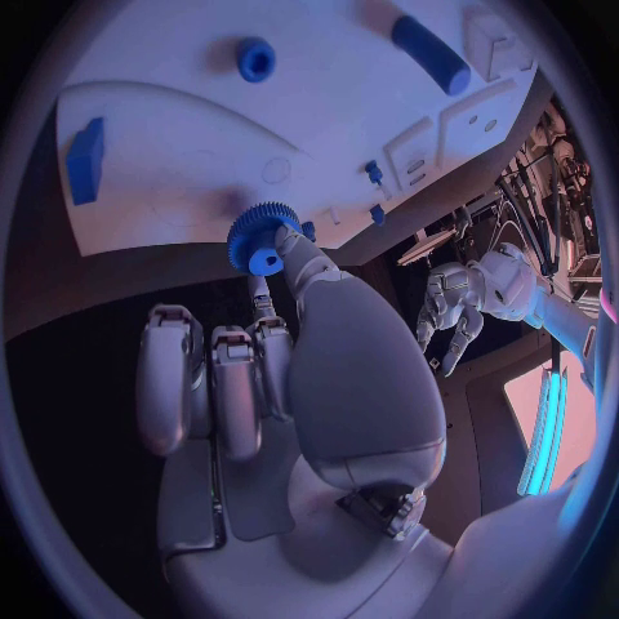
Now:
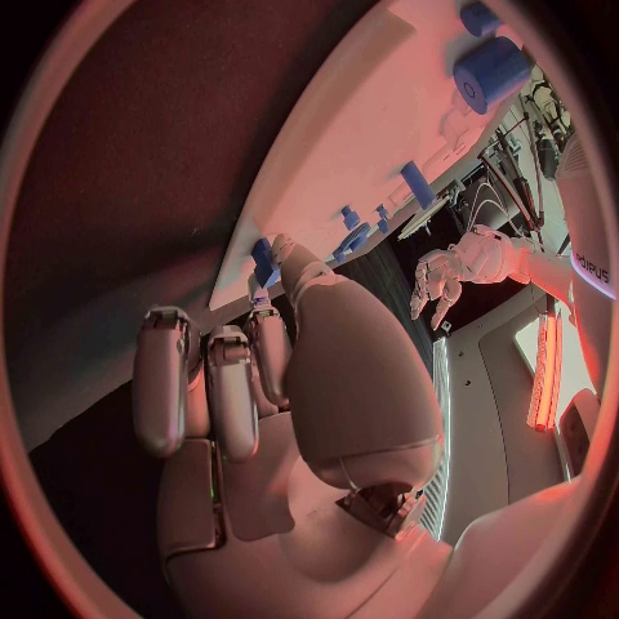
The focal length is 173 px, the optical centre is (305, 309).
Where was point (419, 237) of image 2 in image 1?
[420, 267]
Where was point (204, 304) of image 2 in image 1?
[76, 245]
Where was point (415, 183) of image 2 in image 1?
[422, 39]
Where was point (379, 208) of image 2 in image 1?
[369, 164]
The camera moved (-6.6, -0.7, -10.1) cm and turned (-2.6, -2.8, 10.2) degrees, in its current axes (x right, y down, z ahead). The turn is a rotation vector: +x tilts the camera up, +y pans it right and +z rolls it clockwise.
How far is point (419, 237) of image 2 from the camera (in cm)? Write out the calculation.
Same point in image 1: (420, 267)
Lens distortion: too large to triangulate
Estimated depth ≈ 215.9 cm
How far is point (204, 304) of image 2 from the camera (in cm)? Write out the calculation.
Same point in image 1: (76, 245)
Lens distortion: too large to triangulate
Estimated depth ≈ 16.2 cm
